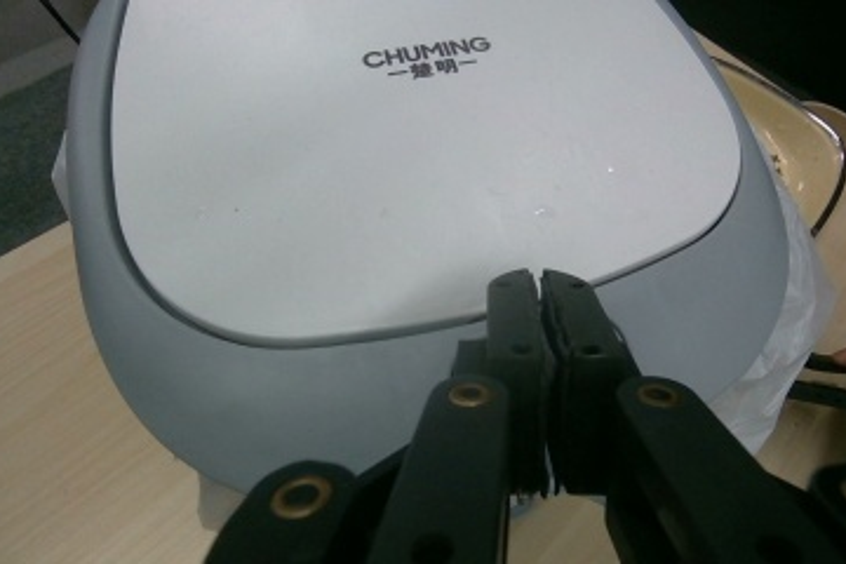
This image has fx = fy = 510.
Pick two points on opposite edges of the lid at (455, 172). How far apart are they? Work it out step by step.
Real size ~ 15.2 cm
Opposite edges: (113, 172), (736, 172)
Apparent size = 736 - 113 = 623 px
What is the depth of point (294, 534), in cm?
5.2
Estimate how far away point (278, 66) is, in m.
0.121
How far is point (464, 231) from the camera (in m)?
0.103
